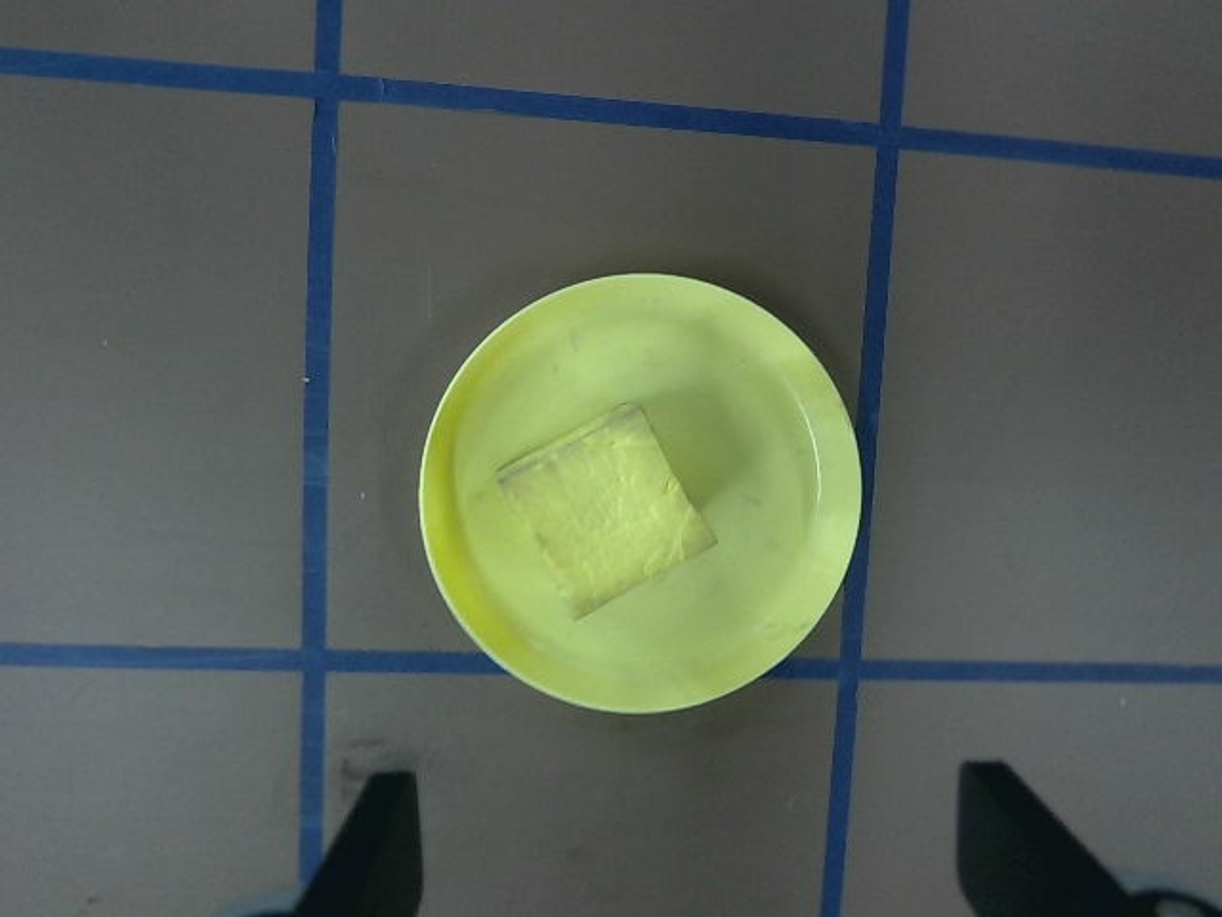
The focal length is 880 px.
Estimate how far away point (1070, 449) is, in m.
0.406
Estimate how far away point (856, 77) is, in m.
0.378
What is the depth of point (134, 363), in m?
0.359
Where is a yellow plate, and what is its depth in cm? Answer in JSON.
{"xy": [745, 409], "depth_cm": 38.4}
